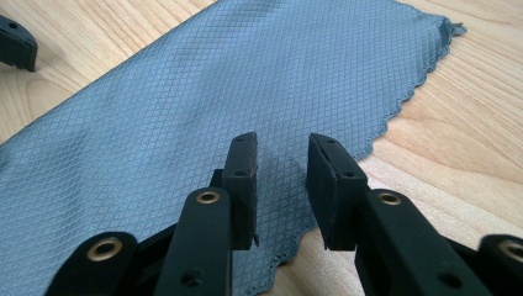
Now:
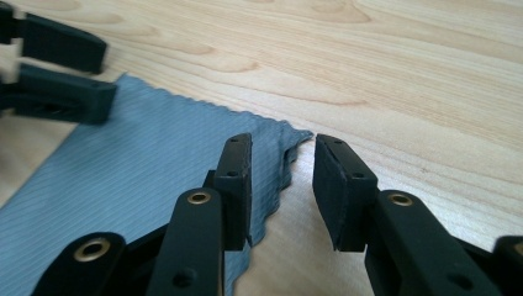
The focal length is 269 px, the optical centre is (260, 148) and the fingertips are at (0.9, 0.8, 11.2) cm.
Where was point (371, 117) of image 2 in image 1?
[515, 34]
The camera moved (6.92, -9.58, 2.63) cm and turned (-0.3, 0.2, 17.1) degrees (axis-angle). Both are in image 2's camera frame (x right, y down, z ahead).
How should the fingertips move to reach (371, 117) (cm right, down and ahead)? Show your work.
Match in image 1: (515, 34)
Lens distortion: small
Corrected for the turn = (515, 34) rotated by (0.3, -0.2, -17.1) degrees = (469, -37)
Parallax in y = -37 - 117 = -154 px
Pixels from centre = -37 - 148 = -185 px
Depth = (focal length * move down - pixels from centre * move ahead) / parallax = (269 * (-9.58) - (-185) * 2.63) / (-154) = (-2577.02 - (-486.55)) / (-154) = -2090.47 / (-154) = 13.6 cm
Right of the camera = (x - centre x) * depth / focal length = (371 - 260) * 13.6 / 269 = 5.6 cm
Down from the camera = (y - centre y) * depth / focal length = (117 - 148) * 13.6 / 269 = -1.6 cm
From the fingertips = (right, down, depth) - fingertips = (5.6, -1.6, 13.6) - (0.9, 0.8, 11.2) = (4.7, -2.4, 2.4) cm
If I closed now, would that point be between the fingertips? no
